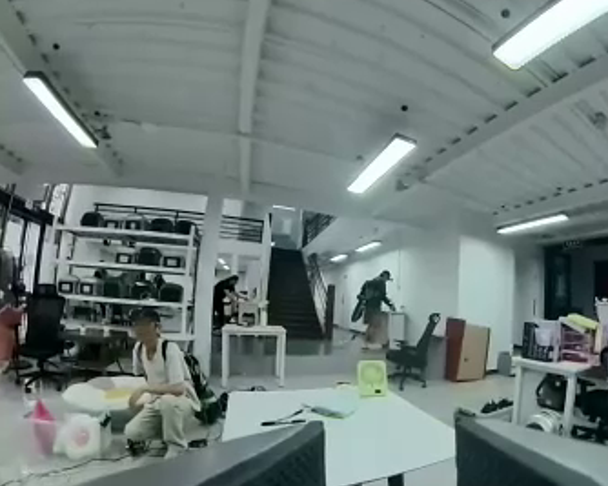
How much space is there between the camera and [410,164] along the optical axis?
10.247 feet

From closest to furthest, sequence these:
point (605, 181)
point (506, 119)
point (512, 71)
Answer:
point (512, 71) → point (506, 119) → point (605, 181)

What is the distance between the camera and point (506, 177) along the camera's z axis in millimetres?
2821

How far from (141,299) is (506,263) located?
5.665 metres

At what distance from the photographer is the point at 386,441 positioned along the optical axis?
0.646 m

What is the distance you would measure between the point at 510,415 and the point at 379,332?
3161 millimetres

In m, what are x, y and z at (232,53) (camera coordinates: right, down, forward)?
(-0.596, -1.405, 1.979)

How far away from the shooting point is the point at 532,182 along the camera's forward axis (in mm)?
2743

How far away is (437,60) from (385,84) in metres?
0.463

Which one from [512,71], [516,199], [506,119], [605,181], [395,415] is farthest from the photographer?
[516,199]

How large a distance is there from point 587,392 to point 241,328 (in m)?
3.718

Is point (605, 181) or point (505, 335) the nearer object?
point (605, 181)

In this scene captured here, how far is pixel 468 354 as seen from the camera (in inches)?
130.52

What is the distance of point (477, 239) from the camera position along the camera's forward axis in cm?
391.2

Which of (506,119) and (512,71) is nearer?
(512,71)

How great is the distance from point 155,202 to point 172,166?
3399mm

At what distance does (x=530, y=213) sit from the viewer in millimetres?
3251

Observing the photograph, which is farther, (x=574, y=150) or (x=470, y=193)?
(x=470, y=193)

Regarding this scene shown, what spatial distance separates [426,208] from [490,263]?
1.455m

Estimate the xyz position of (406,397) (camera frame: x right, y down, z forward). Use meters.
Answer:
(1.170, 1.881, 2.820)

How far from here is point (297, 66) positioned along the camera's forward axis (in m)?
2.038

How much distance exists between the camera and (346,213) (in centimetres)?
450.3

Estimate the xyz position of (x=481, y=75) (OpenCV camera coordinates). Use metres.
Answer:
(1.187, -1.303, 1.629)
